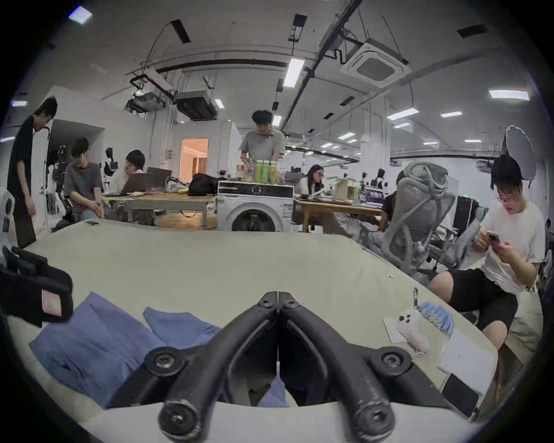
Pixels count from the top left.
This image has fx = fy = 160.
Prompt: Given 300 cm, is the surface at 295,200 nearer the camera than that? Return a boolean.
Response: true

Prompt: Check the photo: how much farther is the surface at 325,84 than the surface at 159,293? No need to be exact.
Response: around 432 cm

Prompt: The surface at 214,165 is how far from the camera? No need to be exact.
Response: around 555 cm

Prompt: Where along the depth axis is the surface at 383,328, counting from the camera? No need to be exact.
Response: around 28 cm

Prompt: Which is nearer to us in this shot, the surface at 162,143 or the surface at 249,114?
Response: the surface at 162,143

